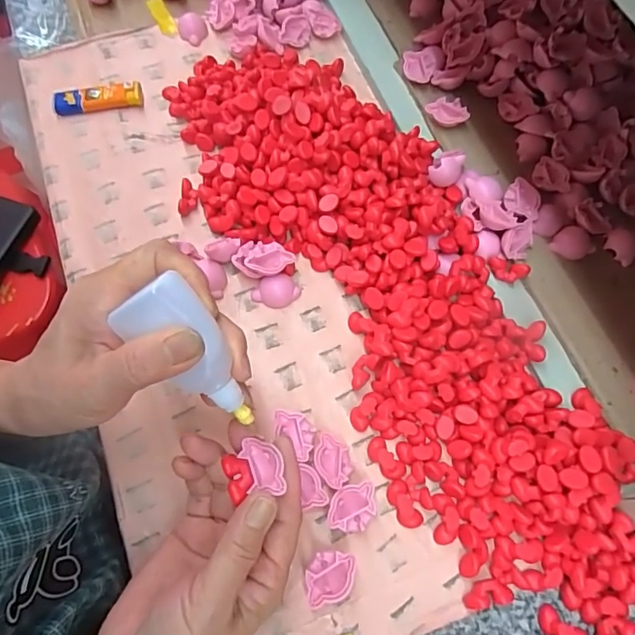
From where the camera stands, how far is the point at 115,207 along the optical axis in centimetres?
42.2

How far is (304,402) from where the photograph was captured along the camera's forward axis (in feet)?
1.192

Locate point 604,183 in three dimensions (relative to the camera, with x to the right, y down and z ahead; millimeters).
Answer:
(244, -114, 418)

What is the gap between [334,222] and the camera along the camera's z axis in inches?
15.14

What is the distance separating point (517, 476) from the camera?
0.335 meters

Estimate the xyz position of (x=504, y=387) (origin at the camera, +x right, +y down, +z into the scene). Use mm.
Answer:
(134, 50, 353)

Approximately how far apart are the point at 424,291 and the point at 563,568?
209 mm

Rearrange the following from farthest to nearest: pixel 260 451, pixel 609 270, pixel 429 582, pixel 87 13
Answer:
pixel 87 13, pixel 609 270, pixel 429 582, pixel 260 451

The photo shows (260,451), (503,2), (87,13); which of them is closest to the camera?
(260,451)

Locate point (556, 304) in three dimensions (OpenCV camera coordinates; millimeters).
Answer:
(190, -11, 393)

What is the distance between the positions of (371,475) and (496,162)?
0.303m

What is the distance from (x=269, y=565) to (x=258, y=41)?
46.2cm

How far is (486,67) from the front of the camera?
1.514 feet

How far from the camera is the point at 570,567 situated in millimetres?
322

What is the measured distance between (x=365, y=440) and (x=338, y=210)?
183mm

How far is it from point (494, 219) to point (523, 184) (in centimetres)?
5.4

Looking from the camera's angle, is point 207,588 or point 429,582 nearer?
point 207,588

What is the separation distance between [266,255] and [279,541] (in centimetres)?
20.4

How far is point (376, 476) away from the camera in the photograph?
346 millimetres

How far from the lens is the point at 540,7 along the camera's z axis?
17.87 inches

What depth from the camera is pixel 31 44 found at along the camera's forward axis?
50.6cm

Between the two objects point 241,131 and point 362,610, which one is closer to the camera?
point 362,610

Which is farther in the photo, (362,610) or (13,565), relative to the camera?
(362,610)
